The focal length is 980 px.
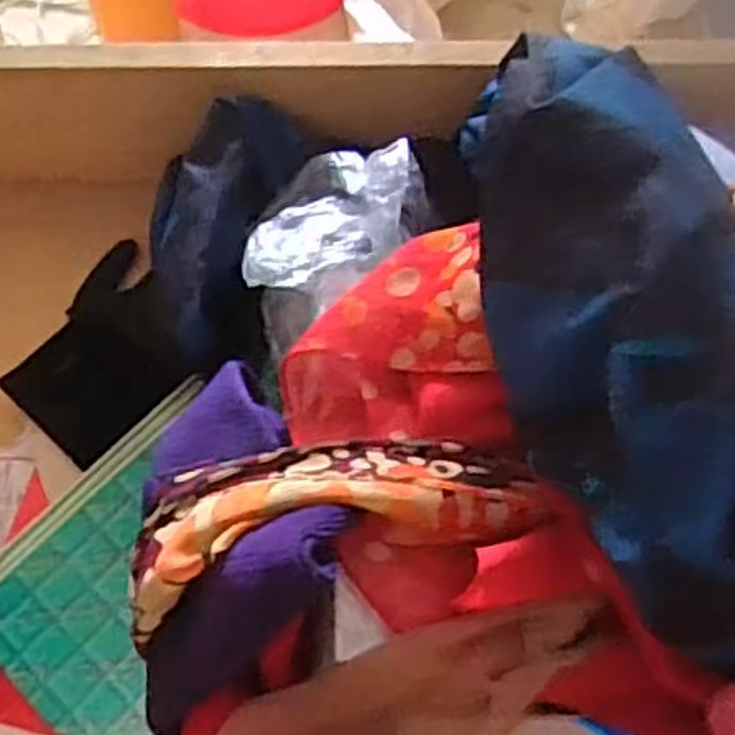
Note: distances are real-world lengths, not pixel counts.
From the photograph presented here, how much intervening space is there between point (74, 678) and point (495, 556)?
0.593ft

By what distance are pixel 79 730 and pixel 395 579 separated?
0.470 ft

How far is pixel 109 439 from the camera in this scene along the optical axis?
1.466 ft

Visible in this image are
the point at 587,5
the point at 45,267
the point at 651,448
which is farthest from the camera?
the point at 587,5

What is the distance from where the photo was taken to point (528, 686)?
331 mm

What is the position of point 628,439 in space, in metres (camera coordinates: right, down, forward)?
(0.076, 0.021, 0.293)

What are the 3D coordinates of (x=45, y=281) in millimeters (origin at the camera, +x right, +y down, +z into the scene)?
(-169, -45, 504)

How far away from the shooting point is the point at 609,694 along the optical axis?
348 mm

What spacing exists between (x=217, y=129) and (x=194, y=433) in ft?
0.468

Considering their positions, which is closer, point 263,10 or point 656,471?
point 656,471

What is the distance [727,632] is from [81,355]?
1.022 ft

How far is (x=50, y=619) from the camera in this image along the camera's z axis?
1.316ft

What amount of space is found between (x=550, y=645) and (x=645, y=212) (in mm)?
150

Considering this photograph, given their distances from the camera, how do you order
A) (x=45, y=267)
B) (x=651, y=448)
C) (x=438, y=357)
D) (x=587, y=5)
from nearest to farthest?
(x=651, y=448) < (x=438, y=357) < (x=45, y=267) < (x=587, y=5)

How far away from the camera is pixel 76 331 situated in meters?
0.483

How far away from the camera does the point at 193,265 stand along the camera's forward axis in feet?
1.365

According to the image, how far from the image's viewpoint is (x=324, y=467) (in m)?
0.347

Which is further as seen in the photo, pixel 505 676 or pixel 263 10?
pixel 263 10

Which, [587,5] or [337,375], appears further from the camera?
[587,5]

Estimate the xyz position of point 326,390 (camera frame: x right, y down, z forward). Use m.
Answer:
(-0.016, 0.009, 0.389)

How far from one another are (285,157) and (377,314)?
12.6 centimetres

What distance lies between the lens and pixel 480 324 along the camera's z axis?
0.350 metres

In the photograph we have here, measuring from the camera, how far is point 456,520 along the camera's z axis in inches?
13.39
